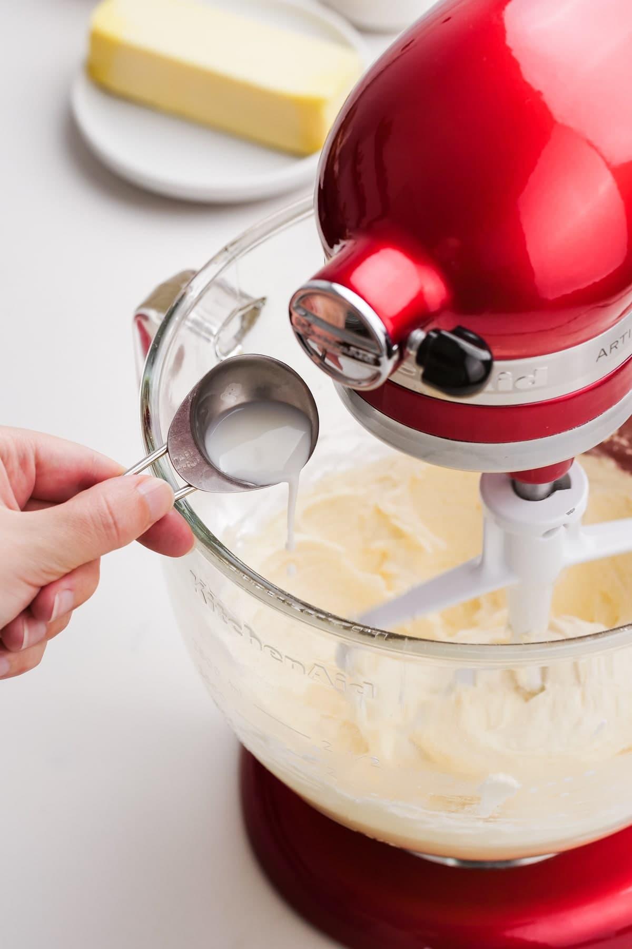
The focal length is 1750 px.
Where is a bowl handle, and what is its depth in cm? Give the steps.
Location: (206, 319)
Opposite edges: (134, 322), (263, 308)
Apparent span = √((263 - 134)² + (322 - 308)²) = 130 px
Actual span ≈ 5.7 cm
Depth = focal length · actual span / apparent span = 1750 · 5.7 / 130 = 76.7 cm
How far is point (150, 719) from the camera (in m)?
0.836
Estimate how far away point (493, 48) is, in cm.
55.2
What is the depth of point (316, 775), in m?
0.701
